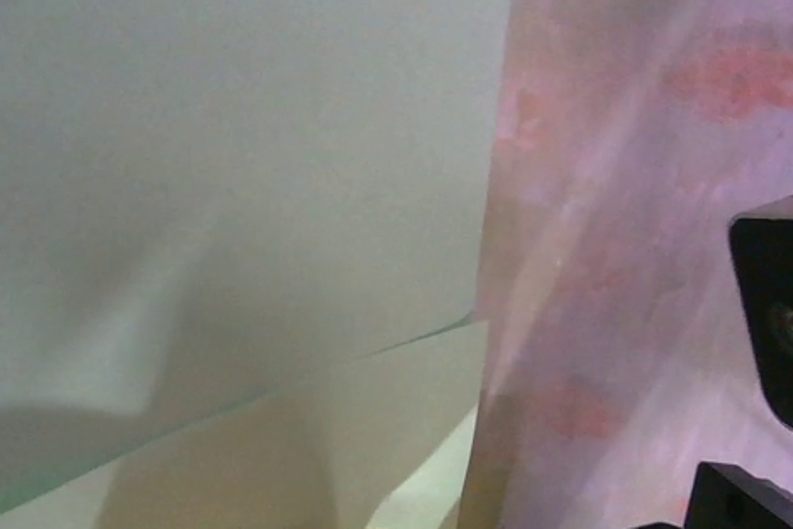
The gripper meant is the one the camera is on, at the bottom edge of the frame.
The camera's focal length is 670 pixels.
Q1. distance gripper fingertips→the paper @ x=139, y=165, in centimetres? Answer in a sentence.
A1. From the end effector fingertips to the paper @ x=139, y=165 it is 5.7 cm.

